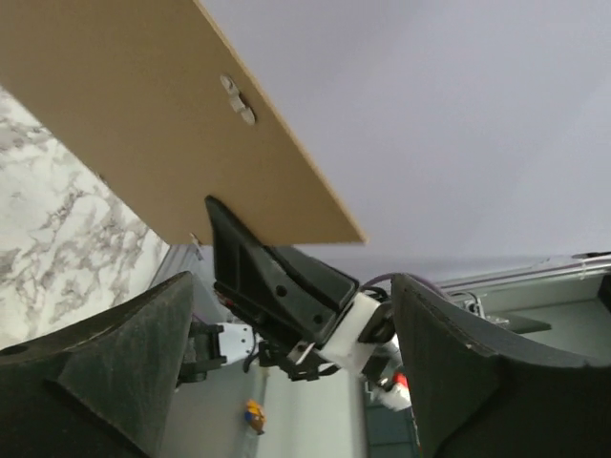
The depth at pixel <360, 197> is 77 cm.
Of pixel <353, 251> and pixel <22, 248>, the camera is farther from pixel <353, 251>.
The camera is separated from pixel <547, 169> by 70 cm.
Pixel <586, 19> is at a depth of 55 cm.
From where the picture was taken, pixel <61, 291> is about 49 cm away.
The distance between the camera and pixel <484, 21> comes out to 56 cm.
